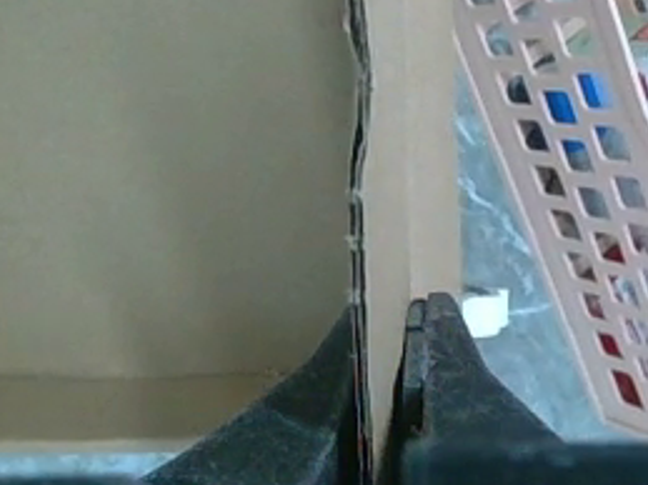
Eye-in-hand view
Measured from the camera, pixel <151, 283> is 0.28m away.
From the viewpoint of this photo, pixel <276, 168> is 0.27m away.
The camera is separated from pixel <391, 366> by 0.11m.
The estimated depth of pixel <53, 173> from the camera is 0.27m.
